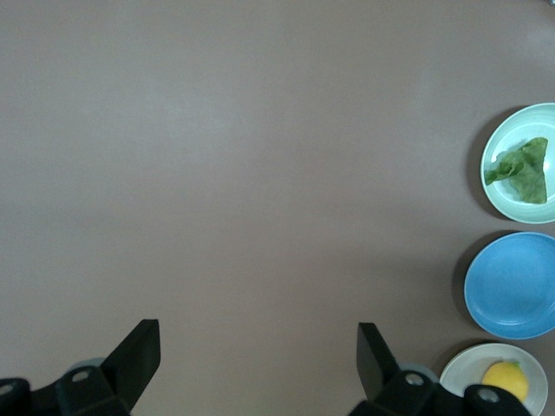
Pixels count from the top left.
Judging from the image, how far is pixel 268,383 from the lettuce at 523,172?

23.4 inches.

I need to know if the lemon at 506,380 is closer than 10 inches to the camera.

No.

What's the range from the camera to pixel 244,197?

23.6 inches.

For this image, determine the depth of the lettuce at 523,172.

21.7 inches.

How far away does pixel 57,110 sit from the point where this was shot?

23.1 inches.

